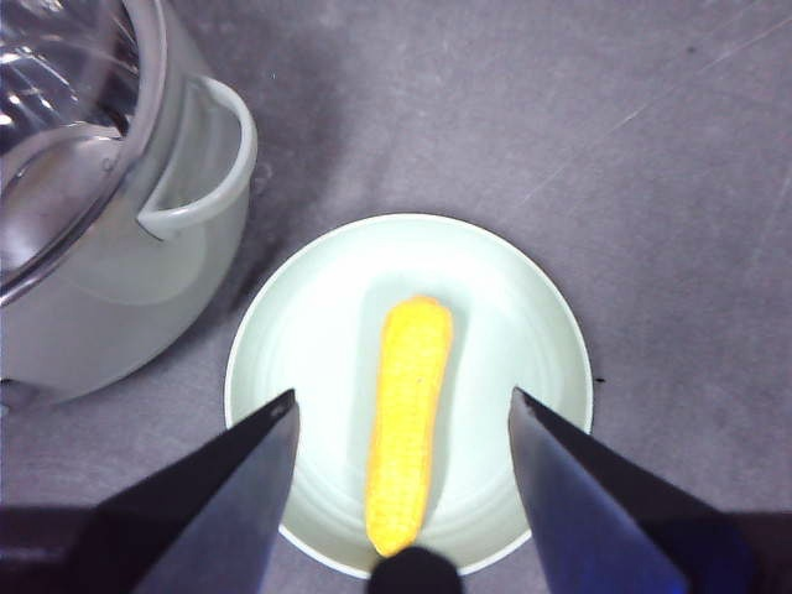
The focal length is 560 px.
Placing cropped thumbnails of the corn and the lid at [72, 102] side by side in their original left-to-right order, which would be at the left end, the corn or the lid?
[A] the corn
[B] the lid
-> [B]
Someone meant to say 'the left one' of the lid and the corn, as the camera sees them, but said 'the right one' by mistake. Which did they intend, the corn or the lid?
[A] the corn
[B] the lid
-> [B]
